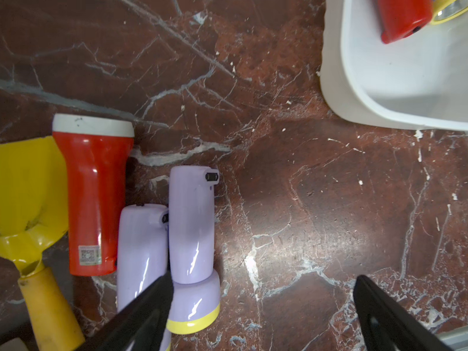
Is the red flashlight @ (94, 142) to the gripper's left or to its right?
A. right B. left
B.
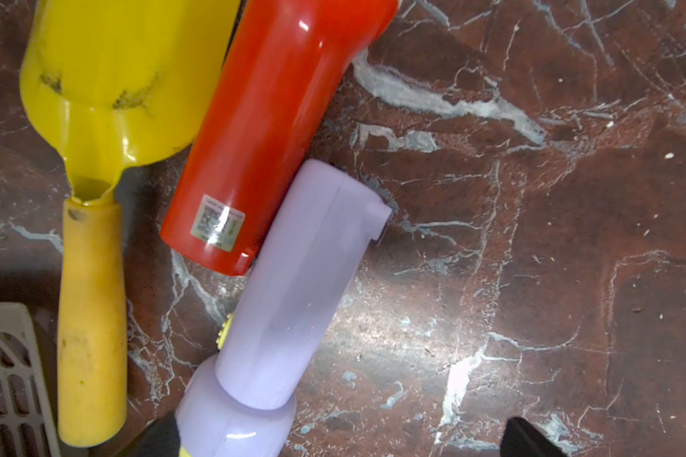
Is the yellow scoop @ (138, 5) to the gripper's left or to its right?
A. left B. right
A.
